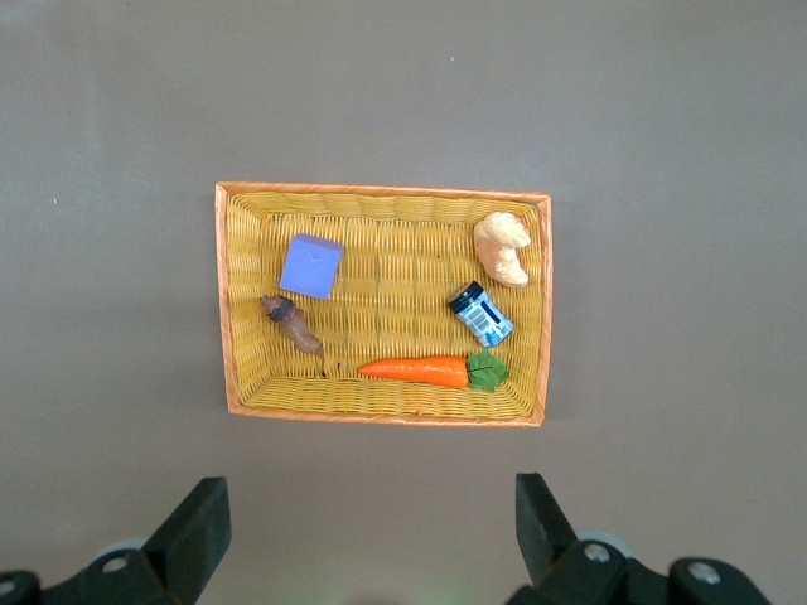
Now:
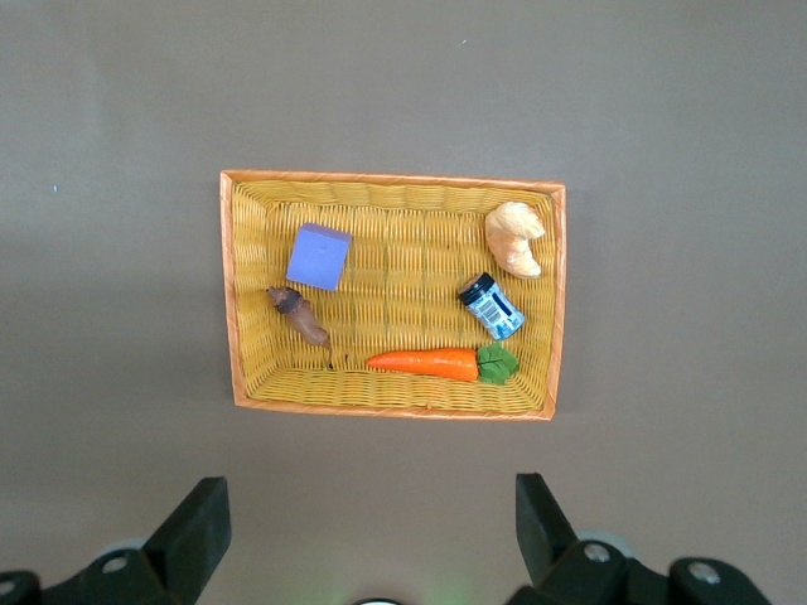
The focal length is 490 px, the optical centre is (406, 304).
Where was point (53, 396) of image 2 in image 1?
[49, 405]
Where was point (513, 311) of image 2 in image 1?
[502, 319]
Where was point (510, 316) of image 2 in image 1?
[498, 324]
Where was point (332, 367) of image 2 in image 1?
[324, 375]
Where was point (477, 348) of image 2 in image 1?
[467, 355]
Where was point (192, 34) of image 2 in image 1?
[190, 53]
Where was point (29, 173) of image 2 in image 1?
[30, 186]
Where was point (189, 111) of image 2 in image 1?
[186, 126]
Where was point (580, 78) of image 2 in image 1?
[564, 93]
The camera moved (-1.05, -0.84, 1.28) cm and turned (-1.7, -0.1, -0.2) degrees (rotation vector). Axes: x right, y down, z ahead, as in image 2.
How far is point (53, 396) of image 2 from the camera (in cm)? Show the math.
Same point in image 1: (49, 405)
Lens distortion: small
With the camera's turn undone = (49, 405) rotated by (1.7, 0.1, 0.2) degrees = (52, 389)
Disparity in y = 389 - 396 = -7 px, too small to triangulate
Estimated depth ≈ 66.1 cm
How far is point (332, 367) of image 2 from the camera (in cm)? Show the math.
Same point in image 1: (324, 375)
Lens distortion: small
With the camera's turn undone = (324, 375) rotated by (1.7, 0.1, 0.2) degrees = (325, 360)
Disparity in x = 325 - 332 = -7 px, too small to triangulate
Estimated depth ≈ 64.6 cm
